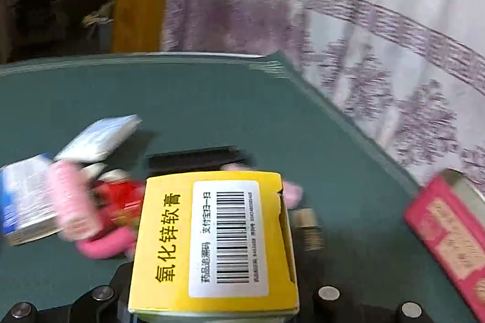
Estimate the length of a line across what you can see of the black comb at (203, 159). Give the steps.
Actual size ≈ 10.6 cm
Edges: (147, 165), (248, 155)
Size in pixels = √((248 − 147)² + (165 − 155)²) = 101 px
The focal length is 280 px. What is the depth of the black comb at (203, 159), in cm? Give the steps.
Distance from the camera = focal length × actual size / size in pixels = 280 × 10.6 / 101 = 29.4 cm
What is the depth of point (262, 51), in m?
0.637
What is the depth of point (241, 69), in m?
0.538
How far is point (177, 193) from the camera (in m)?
0.089
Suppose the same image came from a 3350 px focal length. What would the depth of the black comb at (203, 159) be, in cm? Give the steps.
Distance from the camera = focal length × actual size / size in pixels = 3350 × 10.6 / 101 = 351.6 cm
